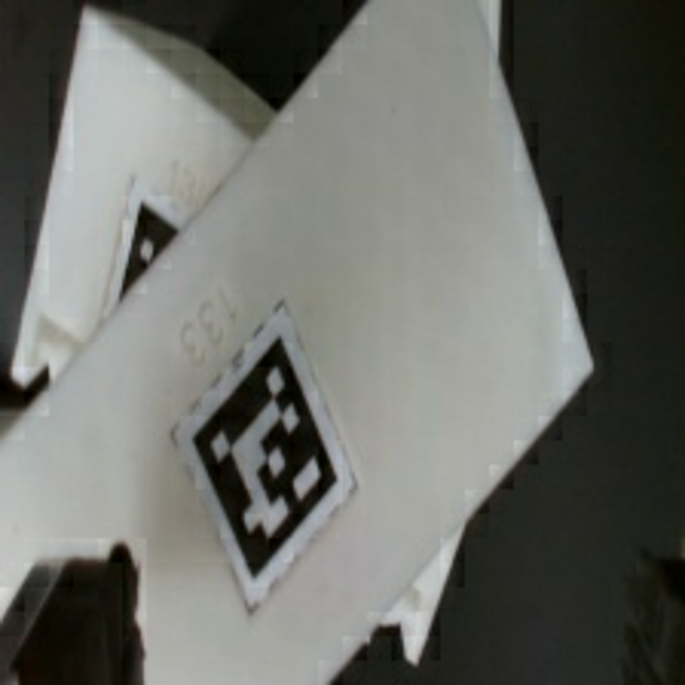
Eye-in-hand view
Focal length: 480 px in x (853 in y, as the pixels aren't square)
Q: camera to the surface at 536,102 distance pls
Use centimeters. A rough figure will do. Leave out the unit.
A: 23
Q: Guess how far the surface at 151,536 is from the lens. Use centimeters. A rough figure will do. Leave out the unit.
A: 9
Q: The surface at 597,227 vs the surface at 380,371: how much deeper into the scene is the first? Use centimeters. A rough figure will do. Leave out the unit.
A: 15
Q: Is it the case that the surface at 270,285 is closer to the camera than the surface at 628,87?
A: Yes.
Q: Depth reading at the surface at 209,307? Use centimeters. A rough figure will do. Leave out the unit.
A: 8
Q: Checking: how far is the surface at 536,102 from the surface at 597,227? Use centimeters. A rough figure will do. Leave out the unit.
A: 5
